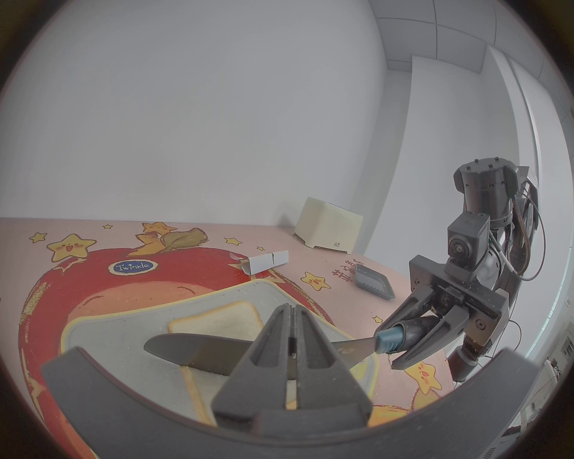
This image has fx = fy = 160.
What distance is there between pixel <402, 323> and pixel <378, 319>? I need it in mm.
166 millimetres.
In this photo, does pixel <402, 323> lie less than 200 millimetres from the point the shot was taken from? Return a boolean.
True
What depth would a depth sensor at the camera report for pixel <253, 250>? I need it in mm.
336 millimetres.
Which would the camera see as farther away: pixel <403, 241> or pixel <276, 214>?
Pixel <403, 241>.
When you look at this photo, can you tell me which of the two, pixel <389, 240> or pixel <378, 319>, is positioned farther away from the camera that took it?
Pixel <389, 240>.
i need the depth for pixel <160, 168>
I need it in mm.
253 millimetres.
Measure pixel <389, 240> to pixel <276, 214>, straight line. I need it in mm.
1026 millimetres.
